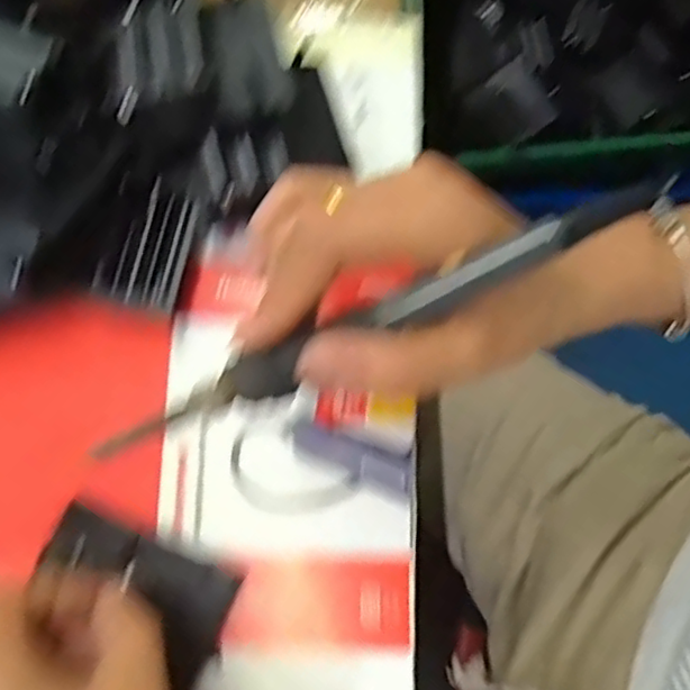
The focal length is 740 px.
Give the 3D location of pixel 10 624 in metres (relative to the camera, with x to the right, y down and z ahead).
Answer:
(-0.105, 0.088, 0.232)

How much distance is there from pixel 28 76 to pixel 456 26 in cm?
66.9

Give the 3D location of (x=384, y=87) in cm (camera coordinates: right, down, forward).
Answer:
(1.9, -12.3, 35.4)

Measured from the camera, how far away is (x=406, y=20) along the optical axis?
1.213 ft

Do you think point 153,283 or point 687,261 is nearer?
point 687,261

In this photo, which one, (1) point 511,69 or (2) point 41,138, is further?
(1) point 511,69

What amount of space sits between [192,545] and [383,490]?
8.3cm

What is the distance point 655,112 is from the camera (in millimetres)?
848

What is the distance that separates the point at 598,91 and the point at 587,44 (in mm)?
55

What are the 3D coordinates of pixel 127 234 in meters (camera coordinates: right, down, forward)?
(-0.098, -0.050, 0.331)

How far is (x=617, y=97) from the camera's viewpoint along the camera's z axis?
2.840ft

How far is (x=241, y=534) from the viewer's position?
1.018ft

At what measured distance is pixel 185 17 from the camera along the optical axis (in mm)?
323

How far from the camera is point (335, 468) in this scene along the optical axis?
1.036ft

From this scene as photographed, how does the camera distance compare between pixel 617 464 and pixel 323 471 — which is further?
pixel 617 464

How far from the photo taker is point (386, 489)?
31.2 centimetres

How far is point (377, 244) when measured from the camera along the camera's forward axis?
22.9 cm

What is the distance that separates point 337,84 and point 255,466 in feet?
0.61

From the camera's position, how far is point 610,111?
87.1 centimetres

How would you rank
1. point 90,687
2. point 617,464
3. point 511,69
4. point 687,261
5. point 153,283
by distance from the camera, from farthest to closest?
point 511,69 → point 617,464 → point 153,283 → point 687,261 → point 90,687

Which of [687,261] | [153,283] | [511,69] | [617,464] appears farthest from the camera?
[511,69]

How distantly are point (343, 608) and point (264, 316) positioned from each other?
13.8 centimetres

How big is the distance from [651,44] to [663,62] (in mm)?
26
